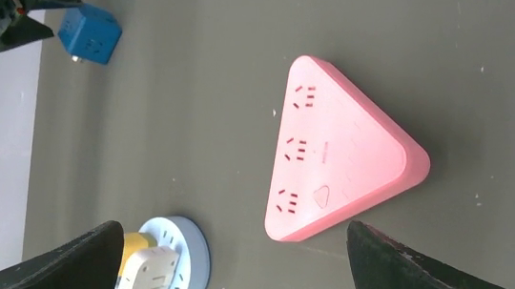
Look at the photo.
Suppose the blue socket cube at (90, 31) got nudged directly away from the pink power strip. Would it move to the left or right in the image?
Answer:
Left.
If a person has spotted the blue socket cube at (90, 31), is looking leftward in the picture the right advice for finding the pink power strip?
Answer:
No.
Would a depth camera at this viewpoint give the blue socket cube at (90, 31) a greater depth reading than the pink power strip?
Answer:
Yes.
